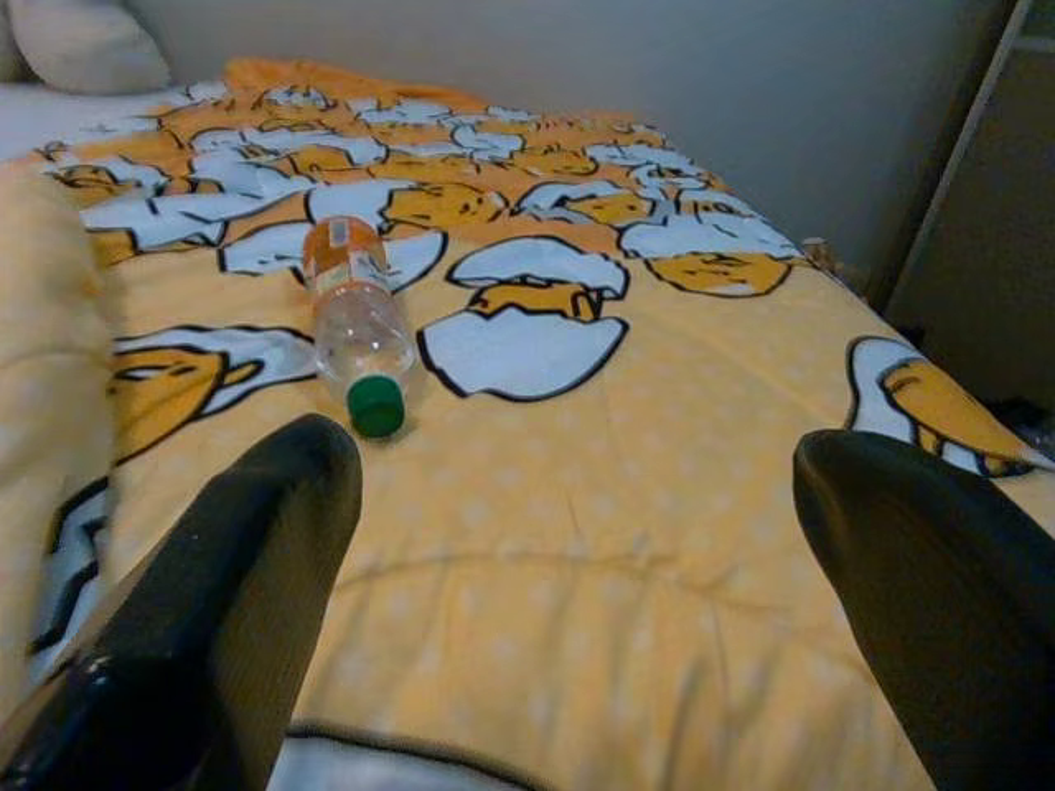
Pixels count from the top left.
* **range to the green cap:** 31.4 cm.
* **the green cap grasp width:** 2.5 cm.
